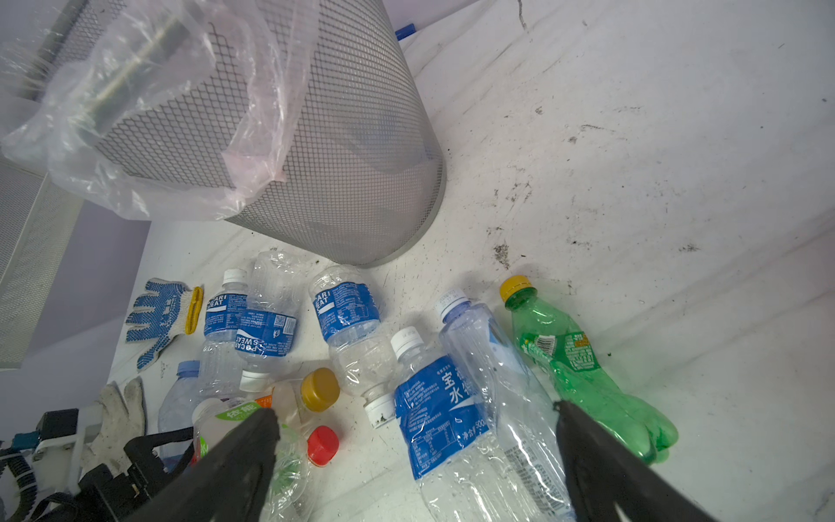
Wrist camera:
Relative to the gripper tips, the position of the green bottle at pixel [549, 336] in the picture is higher.
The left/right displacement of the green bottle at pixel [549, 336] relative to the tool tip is 11.2 centimetres to the right.
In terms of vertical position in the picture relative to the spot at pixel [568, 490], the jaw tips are further up.
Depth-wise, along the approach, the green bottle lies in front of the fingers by 11.8 centimetres.
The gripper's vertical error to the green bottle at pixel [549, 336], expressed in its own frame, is 7.4 centimetres down.
